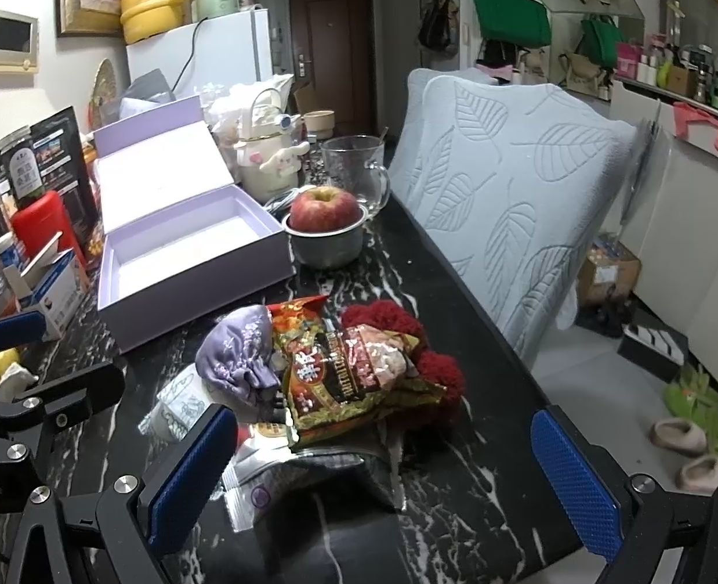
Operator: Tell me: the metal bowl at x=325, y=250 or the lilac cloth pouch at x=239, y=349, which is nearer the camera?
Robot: the lilac cloth pouch
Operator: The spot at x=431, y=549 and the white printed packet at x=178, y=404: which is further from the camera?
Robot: the white printed packet at x=178, y=404
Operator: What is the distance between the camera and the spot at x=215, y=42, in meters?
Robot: 0.91m
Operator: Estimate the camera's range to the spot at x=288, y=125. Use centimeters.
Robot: 53cm
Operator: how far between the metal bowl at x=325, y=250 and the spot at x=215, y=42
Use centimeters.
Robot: 105cm
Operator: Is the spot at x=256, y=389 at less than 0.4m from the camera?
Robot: yep
